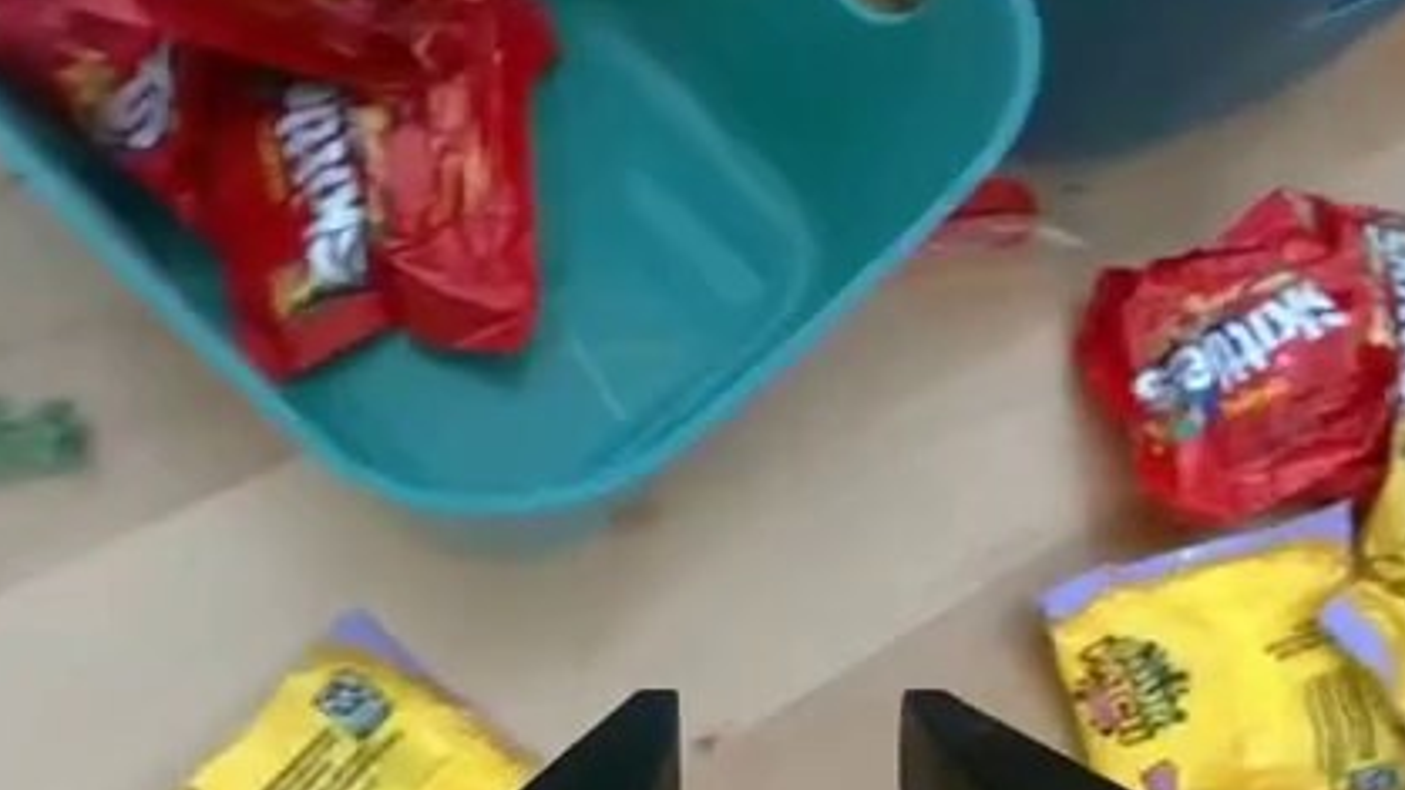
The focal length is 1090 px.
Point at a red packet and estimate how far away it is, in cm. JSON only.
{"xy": [1235, 361], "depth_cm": 24.8}
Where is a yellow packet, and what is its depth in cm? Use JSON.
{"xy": [1235, 721], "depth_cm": 23.3}
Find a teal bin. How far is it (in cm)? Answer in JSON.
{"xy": [781, 122], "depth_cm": 23.8}
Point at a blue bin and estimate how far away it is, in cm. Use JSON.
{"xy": [1191, 21], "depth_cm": 20.6}
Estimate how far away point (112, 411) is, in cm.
21.8
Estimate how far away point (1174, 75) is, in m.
0.224
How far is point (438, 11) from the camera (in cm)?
21.3
